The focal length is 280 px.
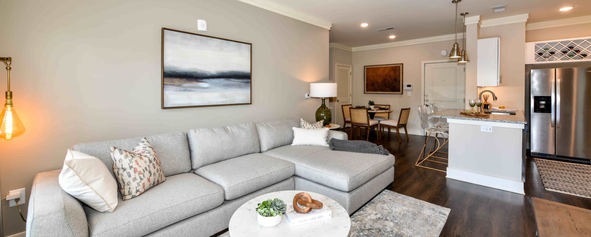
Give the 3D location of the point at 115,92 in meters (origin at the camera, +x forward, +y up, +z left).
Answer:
(2.51, 0.23, 1.64)

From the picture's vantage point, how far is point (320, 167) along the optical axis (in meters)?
2.67

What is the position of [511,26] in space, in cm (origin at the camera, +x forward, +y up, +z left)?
(463, 154, -362)

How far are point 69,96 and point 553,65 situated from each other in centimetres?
673

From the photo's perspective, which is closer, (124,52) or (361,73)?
(124,52)

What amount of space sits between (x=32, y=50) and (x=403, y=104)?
266 inches

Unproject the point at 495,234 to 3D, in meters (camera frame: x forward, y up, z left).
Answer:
(2.19, -0.92, -1.58)

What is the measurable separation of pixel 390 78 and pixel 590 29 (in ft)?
11.6

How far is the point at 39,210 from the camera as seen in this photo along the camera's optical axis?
1436 millimetres

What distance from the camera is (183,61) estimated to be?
2.93 meters

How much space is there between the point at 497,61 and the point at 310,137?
3439mm

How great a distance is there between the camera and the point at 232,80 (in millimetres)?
3389

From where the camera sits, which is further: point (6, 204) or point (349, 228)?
point (6, 204)

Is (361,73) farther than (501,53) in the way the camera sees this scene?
Yes

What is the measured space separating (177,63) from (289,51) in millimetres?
1740

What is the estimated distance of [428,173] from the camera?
12.2 ft

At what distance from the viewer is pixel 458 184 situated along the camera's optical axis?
329 cm

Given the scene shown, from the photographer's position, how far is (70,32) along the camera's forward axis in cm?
225

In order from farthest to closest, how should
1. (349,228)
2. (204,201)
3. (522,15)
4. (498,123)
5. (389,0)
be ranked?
1. (522,15)
2. (389,0)
3. (498,123)
4. (204,201)
5. (349,228)

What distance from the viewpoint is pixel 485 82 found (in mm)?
4637

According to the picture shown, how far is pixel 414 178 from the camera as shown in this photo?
139 inches

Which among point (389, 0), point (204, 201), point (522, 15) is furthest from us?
point (522, 15)

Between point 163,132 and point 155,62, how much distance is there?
709 mm
